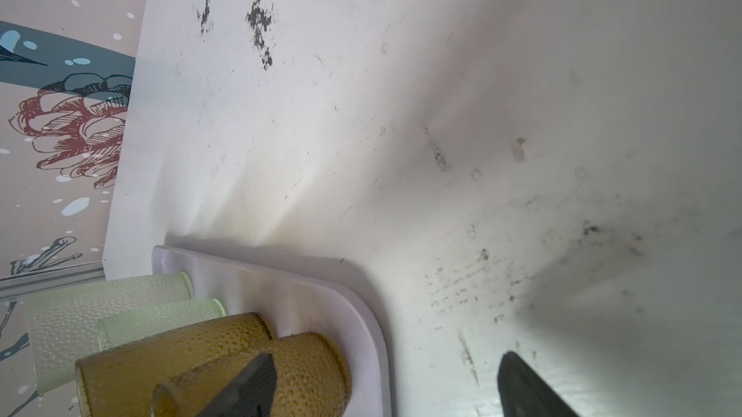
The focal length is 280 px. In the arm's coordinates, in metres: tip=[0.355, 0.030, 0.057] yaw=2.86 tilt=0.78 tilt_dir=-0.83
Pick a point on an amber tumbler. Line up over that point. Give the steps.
Amber tumbler: at (105, 404)
Where the gripper would land: (445, 317)
Offset right in the image ≈ -0.113 m
Offset up in the image ≈ -0.036 m
Image right, in the arm's axes = (cos(yaw), sin(yaw)) = (cos(2.86), sin(2.86)) = (-0.961, 0.278)
Image up, in the arm's axes = (-sin(yaw), cos(yaw)) = (-0.278, -0.961)
Move = offset right * image right + offset up * image up = -0.113 * (-0.961, 0.278) + (-0.036) * (-0.278, -0.961) = (0.119, 0.003) m
New position = tip + move = (0.355, 0.030) + (0.119, 0.003) = (0.474, 0.033) m
Distance to move = sqrt(0.119^2 + 0.003^2) = 0.119 m
Lined up before moving (within 0.02 m)? 0.119 >= 0.02, so no
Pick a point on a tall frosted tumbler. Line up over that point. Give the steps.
Tall frosted tumbler: at (88, 299)
Where the gripper would land: (445, 317)
Offset right in the image ≈ -0.275 m
Offset up in the image ≈ -0.035 m, ignoring height (the point only appears above the landing spot because of the viewpoint)
Image right, in the arm's axes = (cos(yaw), sin(yaw)) = (cos(2.86), sin(2.86)) = (-0.961, 0.278)
Image up, in the arm's axes = (-sin(yaw), cos(yaw)) = (-0.278, -0.961)
Move = offset right * image right + offset up * image up = -0.275 * (-0.961, 0.278) + (-0.035) * (-0.278, -0.961) = (0.274, -0.043) m
New position = tip + move = (0.355, 0.030) + (0.274, -0.043) = (0.629, -0.013) m
Distance to move = sqrt(0.274^2 + (-0.043)^2) = 0.277 m
Lined up before moving (within 0.02 m)? 0.277 >= 0.02, so no
